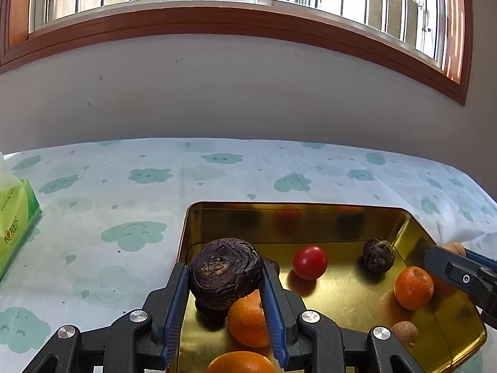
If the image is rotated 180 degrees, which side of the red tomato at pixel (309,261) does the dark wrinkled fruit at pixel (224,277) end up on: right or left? Right.
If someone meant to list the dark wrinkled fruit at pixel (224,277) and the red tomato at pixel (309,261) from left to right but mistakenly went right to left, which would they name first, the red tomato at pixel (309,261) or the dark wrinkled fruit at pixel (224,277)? The red tomato.
